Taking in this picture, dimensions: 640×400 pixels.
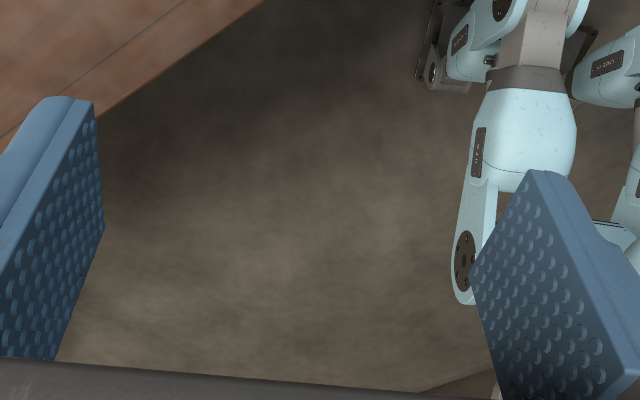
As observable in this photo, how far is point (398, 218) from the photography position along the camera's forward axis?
184.0 cm

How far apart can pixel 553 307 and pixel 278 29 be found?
138.7 cm

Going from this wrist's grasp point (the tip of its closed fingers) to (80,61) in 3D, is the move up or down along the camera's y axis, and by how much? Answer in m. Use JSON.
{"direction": "up", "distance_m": 0.155}

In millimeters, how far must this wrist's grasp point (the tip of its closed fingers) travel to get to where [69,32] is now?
567

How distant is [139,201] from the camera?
1782 mm

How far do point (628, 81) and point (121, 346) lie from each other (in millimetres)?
2054

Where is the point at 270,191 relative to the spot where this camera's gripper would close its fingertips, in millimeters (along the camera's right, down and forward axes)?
(-155, -27, 1628)

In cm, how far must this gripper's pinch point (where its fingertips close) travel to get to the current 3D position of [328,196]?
164.4

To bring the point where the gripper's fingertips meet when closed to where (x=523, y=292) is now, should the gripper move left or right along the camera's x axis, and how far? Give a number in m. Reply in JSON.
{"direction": "right", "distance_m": 0.047}

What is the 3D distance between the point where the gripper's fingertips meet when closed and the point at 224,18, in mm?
506

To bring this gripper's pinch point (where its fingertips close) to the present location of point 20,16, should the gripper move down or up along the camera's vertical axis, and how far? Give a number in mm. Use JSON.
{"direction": "up", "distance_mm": 194}

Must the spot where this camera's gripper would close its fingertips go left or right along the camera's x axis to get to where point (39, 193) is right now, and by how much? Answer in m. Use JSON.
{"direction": "left", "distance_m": 0.043}

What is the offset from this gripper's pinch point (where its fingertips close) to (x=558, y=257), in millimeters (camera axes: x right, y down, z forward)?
(50, 12, -22)

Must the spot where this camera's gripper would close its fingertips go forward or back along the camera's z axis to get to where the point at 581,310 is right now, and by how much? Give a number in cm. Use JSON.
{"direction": "back", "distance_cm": 3.1}

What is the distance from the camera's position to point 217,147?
1646 mm

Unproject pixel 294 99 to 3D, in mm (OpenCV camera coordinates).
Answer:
(-71, -280, 1542)

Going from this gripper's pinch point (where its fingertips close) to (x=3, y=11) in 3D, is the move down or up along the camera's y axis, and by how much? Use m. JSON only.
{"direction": "up", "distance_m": 0.198}

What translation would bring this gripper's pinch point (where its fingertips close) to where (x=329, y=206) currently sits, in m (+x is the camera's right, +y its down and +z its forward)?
(0.034, 0.021, 1.671)

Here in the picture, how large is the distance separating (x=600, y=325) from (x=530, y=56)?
87.7cm

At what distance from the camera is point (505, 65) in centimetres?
93.9
